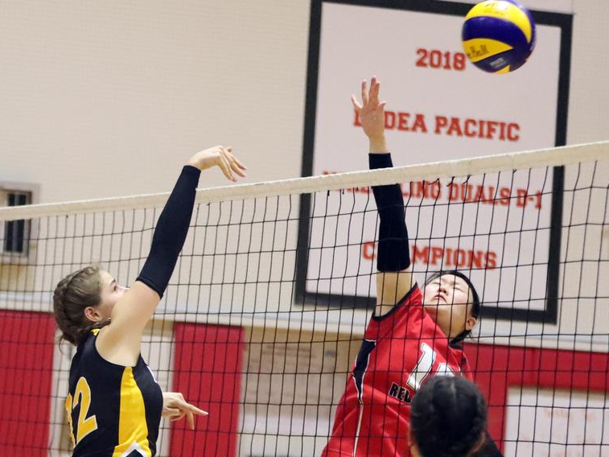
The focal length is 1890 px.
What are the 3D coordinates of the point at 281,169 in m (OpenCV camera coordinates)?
(-0.16, -0.43, 13.79)

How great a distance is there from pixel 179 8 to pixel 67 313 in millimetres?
8442

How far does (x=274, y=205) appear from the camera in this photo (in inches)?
531

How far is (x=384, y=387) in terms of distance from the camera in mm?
6050

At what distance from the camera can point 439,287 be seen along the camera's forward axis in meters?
6.63

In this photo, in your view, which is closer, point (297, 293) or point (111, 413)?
point (111, 413)

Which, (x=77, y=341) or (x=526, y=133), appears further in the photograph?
(x=526, y=133)

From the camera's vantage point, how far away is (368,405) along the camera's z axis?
19.8 feet

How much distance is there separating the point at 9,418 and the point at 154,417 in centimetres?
745

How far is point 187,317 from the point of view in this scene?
1332 cm

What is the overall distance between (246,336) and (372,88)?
7212 mm

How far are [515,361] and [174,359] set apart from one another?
2.43 meters

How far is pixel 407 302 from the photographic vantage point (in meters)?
6.23

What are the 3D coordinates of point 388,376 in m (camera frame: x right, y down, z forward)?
(0.27, 0.48, 6.05)

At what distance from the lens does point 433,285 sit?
22.0 feet

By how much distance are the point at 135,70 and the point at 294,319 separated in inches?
85.0

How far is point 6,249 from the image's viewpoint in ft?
42.8

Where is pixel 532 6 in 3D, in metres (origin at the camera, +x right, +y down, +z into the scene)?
(1.74, -1.68, 14.37)

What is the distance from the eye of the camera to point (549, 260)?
46.1ft

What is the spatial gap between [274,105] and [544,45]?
7.06ft
